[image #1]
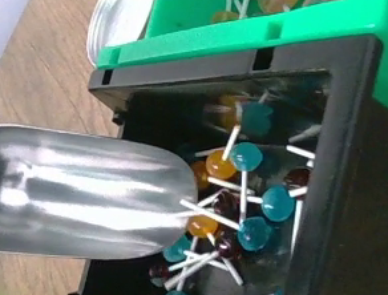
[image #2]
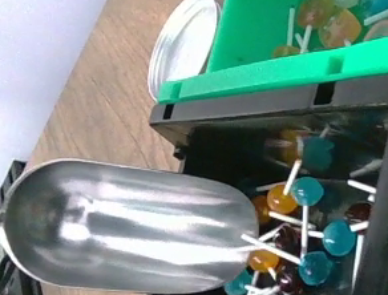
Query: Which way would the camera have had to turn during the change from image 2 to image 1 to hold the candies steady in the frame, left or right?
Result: Left.
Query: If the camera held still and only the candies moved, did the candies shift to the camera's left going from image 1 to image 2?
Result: No.
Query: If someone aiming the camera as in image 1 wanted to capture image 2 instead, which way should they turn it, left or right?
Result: Left.
